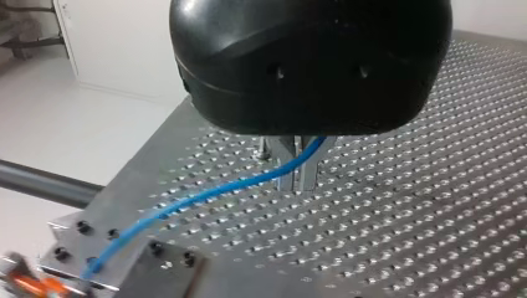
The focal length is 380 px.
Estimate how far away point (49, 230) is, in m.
1.156
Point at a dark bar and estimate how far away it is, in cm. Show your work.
Position in the image: (61, 189)
Opposite edges: (45, 199), (51, 173)
Size in pixels = √((51 - 45)² + (199 - 173)²) = 27 px
Real size ≈ 3.0 cm
Depth = focal length × real size / size in pixels = 380 × 3.0 / 27 = 42.2 cm
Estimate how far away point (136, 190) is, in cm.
37.4
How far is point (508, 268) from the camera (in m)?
0.333
